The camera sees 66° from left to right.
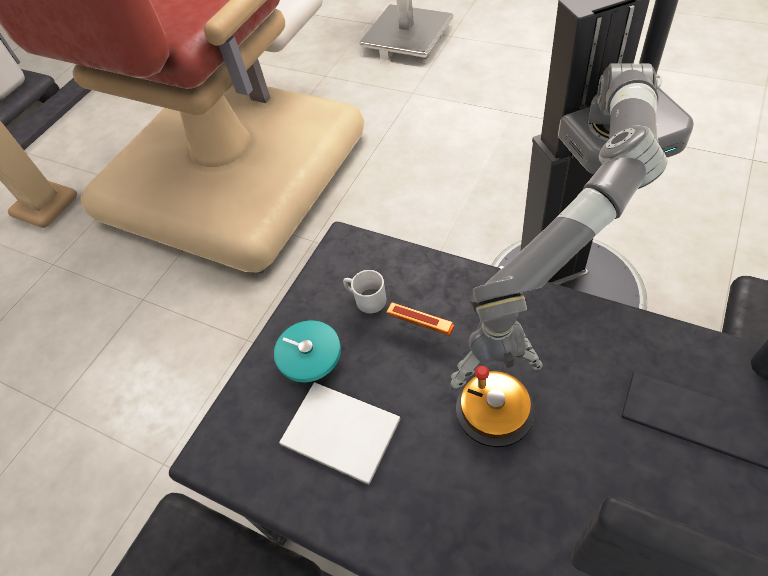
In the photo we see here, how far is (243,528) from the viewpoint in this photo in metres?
1.57

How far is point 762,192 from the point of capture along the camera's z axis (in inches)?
107.64

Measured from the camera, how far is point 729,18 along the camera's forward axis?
11.587 ft

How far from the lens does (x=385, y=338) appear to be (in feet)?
5.28

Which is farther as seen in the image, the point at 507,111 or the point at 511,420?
the point at 507,111

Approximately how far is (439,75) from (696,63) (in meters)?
1.44

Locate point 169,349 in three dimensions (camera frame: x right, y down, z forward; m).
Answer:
(-0.946, 0.271, 2.601)

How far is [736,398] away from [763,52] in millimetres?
2801

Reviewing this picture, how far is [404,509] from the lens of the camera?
1.34m

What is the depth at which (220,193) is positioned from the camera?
111.27 inches

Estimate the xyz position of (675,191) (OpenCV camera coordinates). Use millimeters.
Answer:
(1382, -458, 2797)

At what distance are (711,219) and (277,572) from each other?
7.733 ft

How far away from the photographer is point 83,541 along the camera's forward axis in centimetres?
215.3

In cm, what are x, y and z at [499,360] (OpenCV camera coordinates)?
(23.2, 14.6, 118.5)

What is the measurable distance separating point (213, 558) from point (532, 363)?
0.96m

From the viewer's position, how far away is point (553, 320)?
158.2 centimetres

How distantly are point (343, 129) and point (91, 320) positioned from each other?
153.6 centimetres

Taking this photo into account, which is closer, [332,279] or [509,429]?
[509,429]

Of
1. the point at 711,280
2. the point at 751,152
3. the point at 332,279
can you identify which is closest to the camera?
the point at 332,279

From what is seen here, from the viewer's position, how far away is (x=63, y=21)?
78.05 inches

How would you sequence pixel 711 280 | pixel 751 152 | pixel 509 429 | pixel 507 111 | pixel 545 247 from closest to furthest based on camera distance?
pixel 545 247 → pixel 509 429 → pixel 711 280 → pixel 751 152 → pixel 507 111

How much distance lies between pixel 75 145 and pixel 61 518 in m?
2.26

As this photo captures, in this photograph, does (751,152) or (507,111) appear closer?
(751,152)
